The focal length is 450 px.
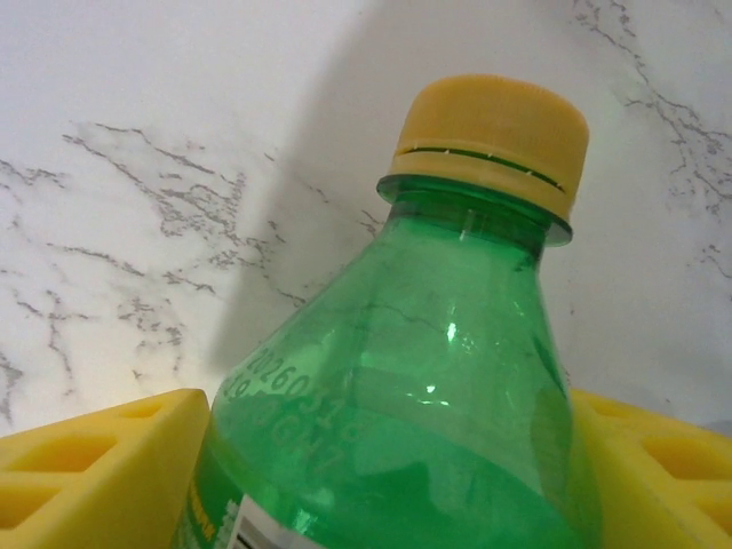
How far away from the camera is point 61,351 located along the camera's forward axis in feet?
0.308

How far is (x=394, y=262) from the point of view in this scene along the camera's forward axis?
0.076 metres

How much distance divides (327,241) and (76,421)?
6.0 centimetres

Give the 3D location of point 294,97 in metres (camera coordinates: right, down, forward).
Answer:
(-0.016, -0.041, 0.104)

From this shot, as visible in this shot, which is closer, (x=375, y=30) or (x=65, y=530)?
(x=65, y=530)

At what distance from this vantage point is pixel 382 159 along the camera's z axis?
108mm

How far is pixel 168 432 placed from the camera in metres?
0.075

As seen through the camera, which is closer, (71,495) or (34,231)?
(71,495)

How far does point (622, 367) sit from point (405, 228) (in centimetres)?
8.3

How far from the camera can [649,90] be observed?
0.404ft

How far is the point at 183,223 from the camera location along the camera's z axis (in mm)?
99

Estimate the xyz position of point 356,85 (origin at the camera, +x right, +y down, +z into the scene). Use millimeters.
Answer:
(-2, -45, 107)

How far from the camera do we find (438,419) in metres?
0.061

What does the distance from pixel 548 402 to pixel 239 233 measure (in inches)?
2.81

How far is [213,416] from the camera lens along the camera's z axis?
7.7cm

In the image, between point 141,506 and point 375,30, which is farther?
point 375,30

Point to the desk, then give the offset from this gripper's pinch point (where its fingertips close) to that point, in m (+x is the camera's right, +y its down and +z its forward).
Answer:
[138,172], offset (-0.050, -0.052, 0.002)

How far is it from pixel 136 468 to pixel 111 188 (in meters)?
0.060
